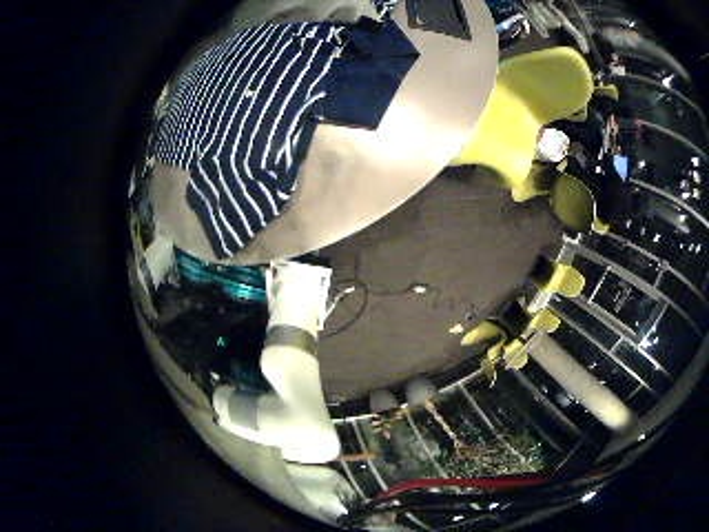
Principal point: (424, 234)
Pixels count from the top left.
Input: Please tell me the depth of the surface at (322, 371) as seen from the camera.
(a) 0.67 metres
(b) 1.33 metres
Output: b
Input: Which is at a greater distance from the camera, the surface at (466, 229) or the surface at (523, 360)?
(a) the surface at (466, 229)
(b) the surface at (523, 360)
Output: b
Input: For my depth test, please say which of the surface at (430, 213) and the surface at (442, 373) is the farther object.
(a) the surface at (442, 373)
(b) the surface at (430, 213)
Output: a
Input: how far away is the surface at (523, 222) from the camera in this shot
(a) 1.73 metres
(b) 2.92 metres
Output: a
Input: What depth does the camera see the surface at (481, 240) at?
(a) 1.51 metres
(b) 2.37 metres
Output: a
